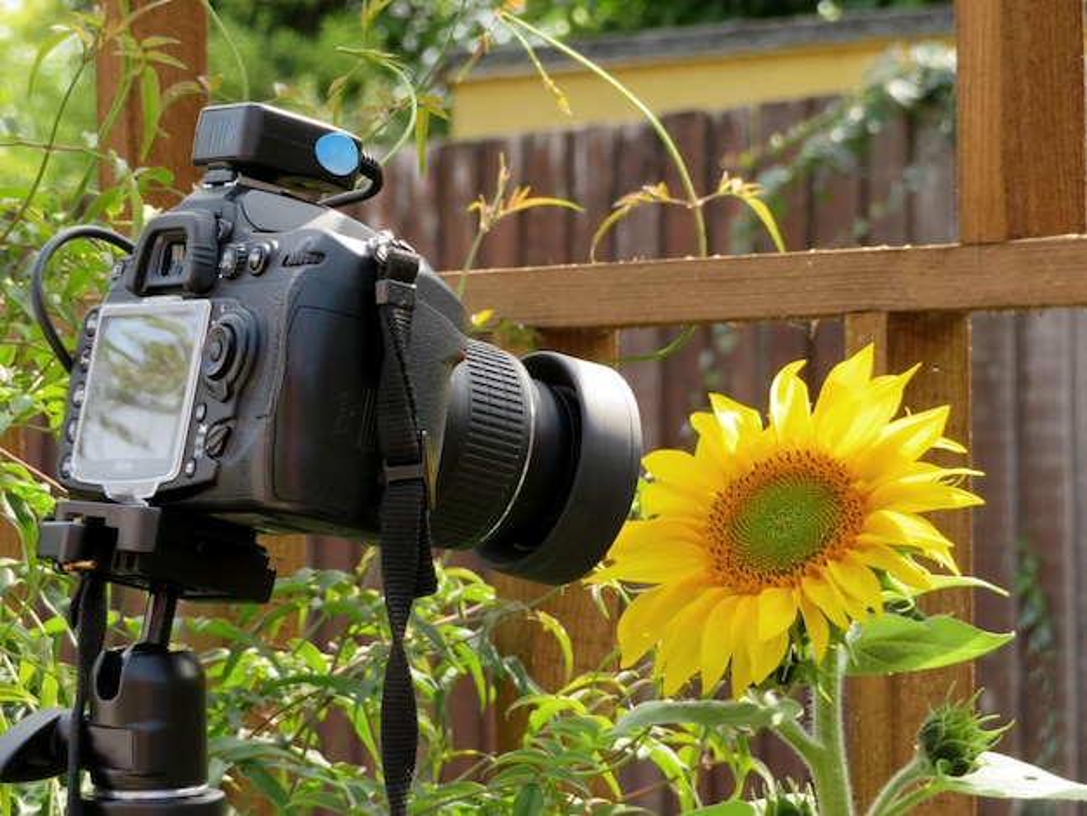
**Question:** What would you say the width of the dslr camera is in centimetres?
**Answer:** Best guess: 11.9 cm.

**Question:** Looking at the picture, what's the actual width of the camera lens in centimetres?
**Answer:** Somewhere near 7.8 cm.

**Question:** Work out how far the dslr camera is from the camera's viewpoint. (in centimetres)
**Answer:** I'd say 90.0 cm.

